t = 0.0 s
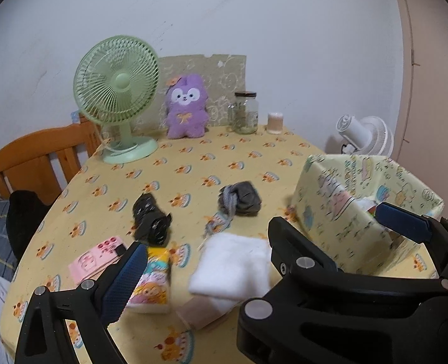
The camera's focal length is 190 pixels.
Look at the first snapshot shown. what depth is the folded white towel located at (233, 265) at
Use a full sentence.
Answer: The distance from the camera to the folded white towel located at (233, 265) is 16.9cm.
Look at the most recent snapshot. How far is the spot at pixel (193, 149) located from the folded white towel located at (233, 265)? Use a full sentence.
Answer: The actual distance between the spot at pixel (193, 149) and the folded white towel located at (233, 265) is close to 40.4cm.
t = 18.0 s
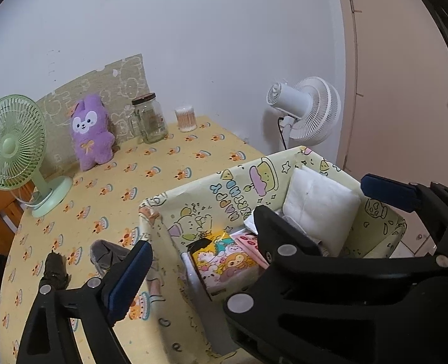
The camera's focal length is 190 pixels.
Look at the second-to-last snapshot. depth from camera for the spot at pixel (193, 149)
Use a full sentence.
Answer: Measured from the camera, the spot at pixel (193, 149) is 52.4cm away.
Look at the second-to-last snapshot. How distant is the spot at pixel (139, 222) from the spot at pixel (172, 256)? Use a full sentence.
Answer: A straight line from the spot at pixel (172, 256) to the spot at pixel (139, 222) would be 6.4cm long.
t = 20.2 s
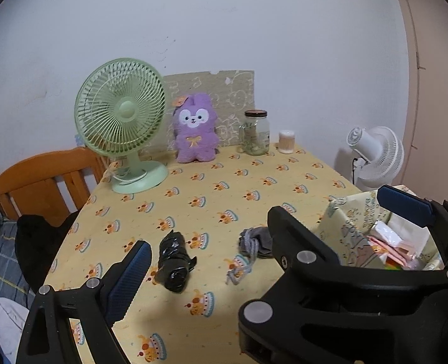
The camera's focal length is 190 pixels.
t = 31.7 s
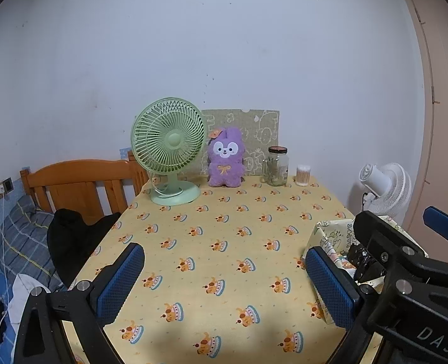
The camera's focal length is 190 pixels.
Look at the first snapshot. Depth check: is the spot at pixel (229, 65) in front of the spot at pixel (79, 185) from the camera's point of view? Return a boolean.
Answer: false
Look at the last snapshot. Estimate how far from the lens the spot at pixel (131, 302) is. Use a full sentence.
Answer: Judging by eye, the spot at pixel (131, 302) is 25.7cm from the camera.
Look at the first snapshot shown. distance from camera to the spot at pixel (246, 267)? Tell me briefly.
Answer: The spot at pixel (246, 267) sits 16.7cm from the camera.
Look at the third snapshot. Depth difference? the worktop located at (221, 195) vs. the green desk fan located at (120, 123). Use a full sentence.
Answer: Along the optical axis, the worktop located at (221, 195) lies beyond the green desk fan located at (120, 123) by 8.4cm.
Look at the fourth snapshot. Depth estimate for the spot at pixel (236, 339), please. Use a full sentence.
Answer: The distance between the lens and the spot at pixel (236, 339) is 20.5cm.
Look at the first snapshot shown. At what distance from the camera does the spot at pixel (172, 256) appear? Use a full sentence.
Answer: The spot at pixel (172, 256) appears at a camera distance of 22.2cm.
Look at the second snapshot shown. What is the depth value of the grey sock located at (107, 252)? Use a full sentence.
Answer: From where the picture was taken, the grey sock located at (107, 252) is about 19.1cm away.
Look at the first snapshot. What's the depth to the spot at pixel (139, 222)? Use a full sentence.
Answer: The estimated depth of the spot at pixel (139, 222) from the camera is 23.8cm.
